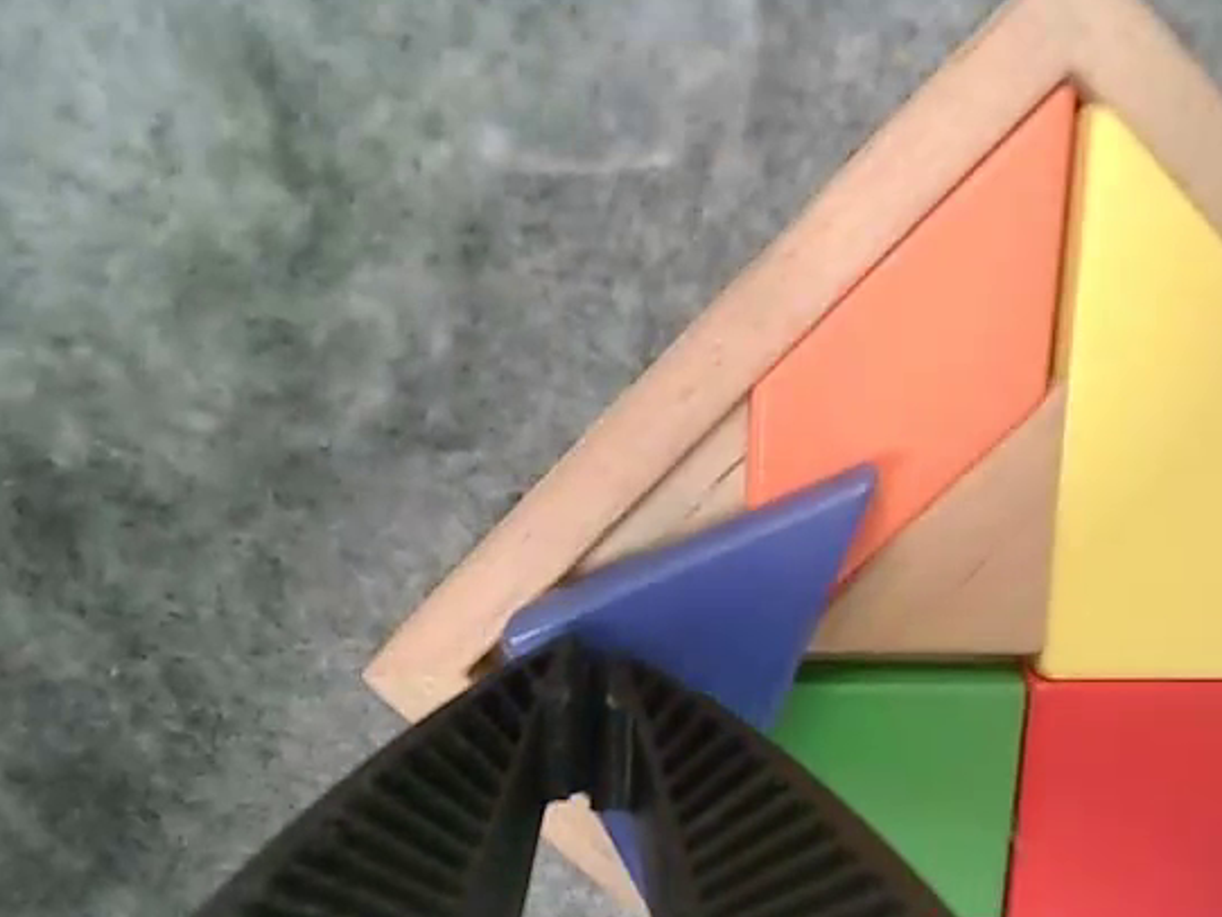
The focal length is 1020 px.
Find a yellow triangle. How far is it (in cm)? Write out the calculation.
Position in the image: (1191, 421)
Edge pixels: (1206, 220), (1206, 678)
Size in pixels = 678 - 220 = 458 px
True size ~ 5.7 cm
Depth = focal length * true size / size in pixels = 1020 * 5.7 / 458 = 12.7 cm
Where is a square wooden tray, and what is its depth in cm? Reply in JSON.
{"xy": [671, 400], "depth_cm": 12.7}
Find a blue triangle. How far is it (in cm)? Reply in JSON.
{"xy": [719, 590], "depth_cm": 12.6}
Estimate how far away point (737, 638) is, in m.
0.127
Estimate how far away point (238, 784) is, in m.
0.148
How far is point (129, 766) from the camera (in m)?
0.148
